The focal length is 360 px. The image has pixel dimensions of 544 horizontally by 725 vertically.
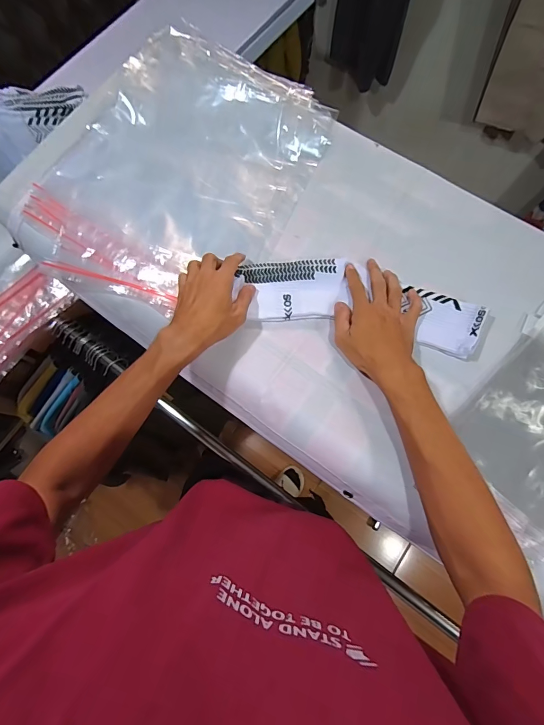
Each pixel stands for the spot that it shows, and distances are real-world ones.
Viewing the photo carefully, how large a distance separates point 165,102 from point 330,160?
29.7 cm

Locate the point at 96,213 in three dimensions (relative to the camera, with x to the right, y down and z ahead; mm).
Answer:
(-268, -228, 559)

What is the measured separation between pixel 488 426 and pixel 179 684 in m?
0.458

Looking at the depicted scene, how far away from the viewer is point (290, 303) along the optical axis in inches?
20.60

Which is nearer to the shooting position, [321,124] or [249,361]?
[249,361]

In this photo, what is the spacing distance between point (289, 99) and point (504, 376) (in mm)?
525

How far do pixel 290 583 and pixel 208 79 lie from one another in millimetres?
726

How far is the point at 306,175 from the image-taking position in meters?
0.576

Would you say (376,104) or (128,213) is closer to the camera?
(128,213)

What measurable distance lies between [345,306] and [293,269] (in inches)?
3.84

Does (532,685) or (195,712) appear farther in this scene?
(532,685)

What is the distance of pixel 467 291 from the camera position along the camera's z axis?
0.526m

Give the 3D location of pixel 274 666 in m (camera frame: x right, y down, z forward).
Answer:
(0.001, 0.165, 0.198)

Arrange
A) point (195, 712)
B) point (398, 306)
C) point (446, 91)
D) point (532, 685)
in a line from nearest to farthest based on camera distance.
point (195, 712), point (532, 685), point (398, 306), point (446, 91)

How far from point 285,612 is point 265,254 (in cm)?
45.0

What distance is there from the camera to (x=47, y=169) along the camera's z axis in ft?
1.913

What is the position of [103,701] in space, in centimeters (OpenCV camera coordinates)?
(-7.4, 14.8, 16.0)

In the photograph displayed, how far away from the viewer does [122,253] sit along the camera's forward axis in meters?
0.538

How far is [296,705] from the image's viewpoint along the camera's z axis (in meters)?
0.178

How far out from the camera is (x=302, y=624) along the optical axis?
24.2 cm

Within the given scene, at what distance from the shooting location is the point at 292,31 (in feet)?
3.968

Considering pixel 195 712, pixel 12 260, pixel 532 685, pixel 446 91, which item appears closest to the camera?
pixel 195 712

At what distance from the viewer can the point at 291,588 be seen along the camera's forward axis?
282mm
